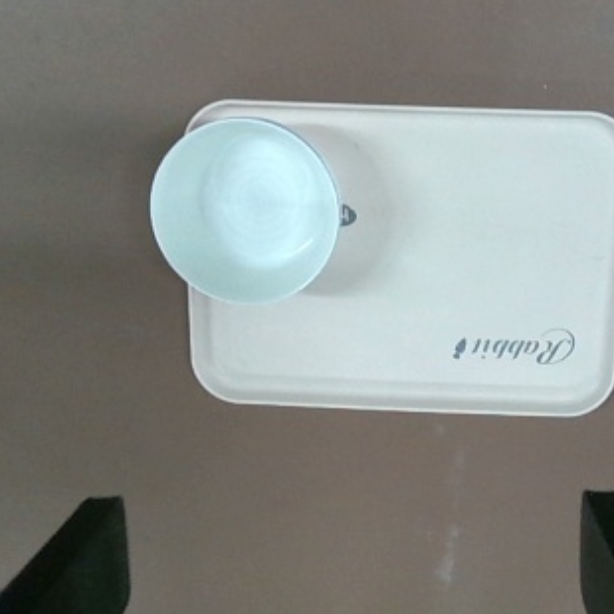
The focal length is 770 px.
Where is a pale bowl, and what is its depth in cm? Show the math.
Location: (242, 210)
Endpoints: (151, 211), (339, 211)
Size in the image = 339 - 151 = 188 px
Real size: about 11.7 cm
Depth = focal length * real size / size in the image = 770 * 11.7 / 188 = 47.9 cm
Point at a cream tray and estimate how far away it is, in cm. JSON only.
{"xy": [529, 242], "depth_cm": 53.6}
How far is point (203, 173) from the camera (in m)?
0.505
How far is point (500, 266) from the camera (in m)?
0.540
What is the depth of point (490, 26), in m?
0.505
